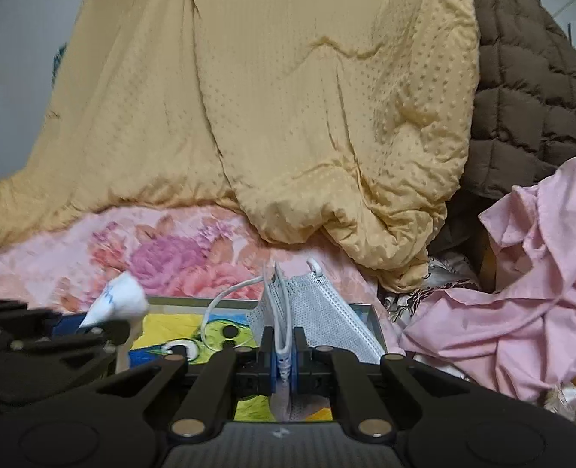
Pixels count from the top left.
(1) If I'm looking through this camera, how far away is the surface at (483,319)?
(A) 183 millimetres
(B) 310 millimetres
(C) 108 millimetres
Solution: B
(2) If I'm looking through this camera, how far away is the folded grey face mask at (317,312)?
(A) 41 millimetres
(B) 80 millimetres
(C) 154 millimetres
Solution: C
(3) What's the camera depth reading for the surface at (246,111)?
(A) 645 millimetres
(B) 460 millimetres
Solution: A
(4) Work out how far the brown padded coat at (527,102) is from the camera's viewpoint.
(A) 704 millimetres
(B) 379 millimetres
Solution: B
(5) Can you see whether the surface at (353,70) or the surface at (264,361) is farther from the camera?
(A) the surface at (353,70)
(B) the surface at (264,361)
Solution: A
